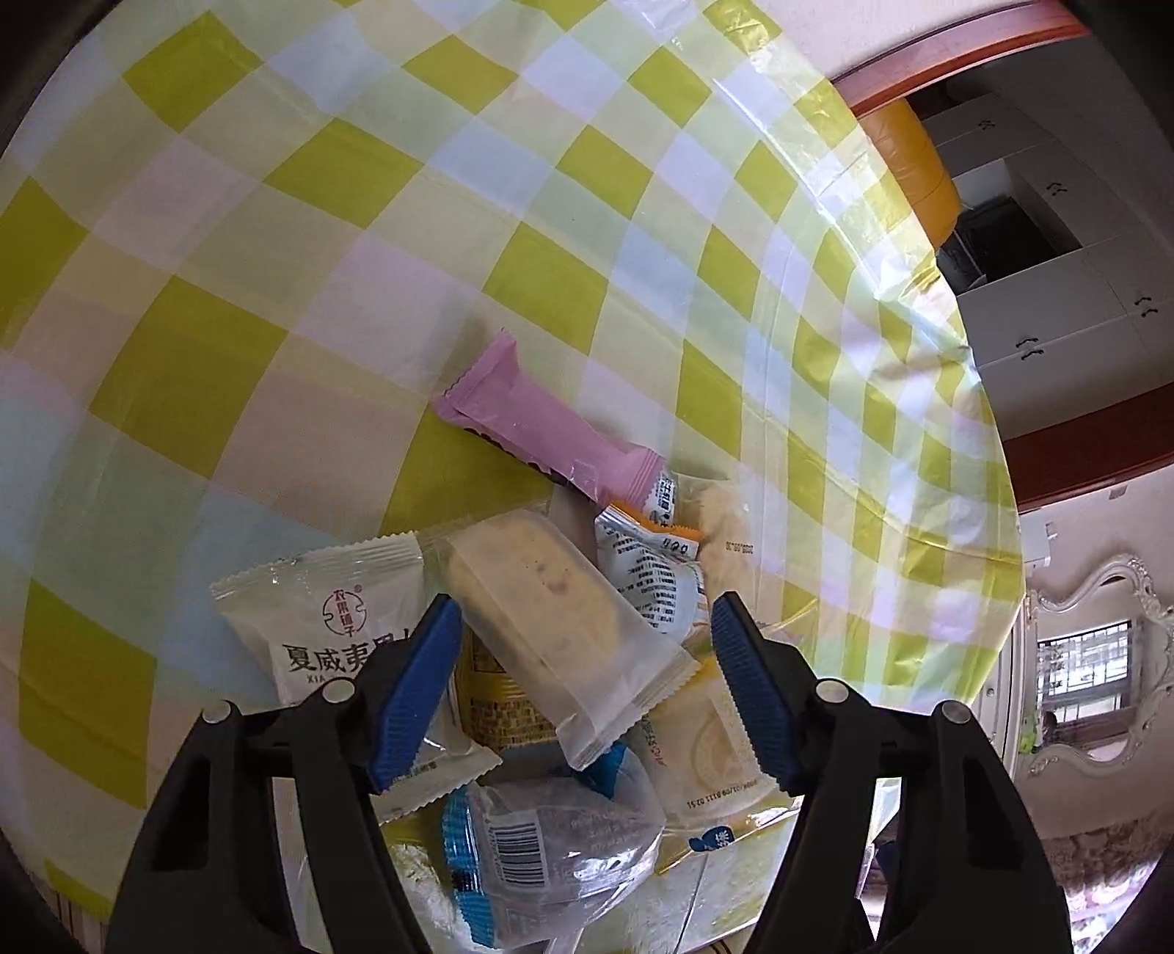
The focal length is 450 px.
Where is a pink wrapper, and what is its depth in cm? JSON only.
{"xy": [495, 398], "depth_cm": 14.7}
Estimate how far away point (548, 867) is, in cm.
9.9
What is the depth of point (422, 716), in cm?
8.4
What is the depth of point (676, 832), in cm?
13.7
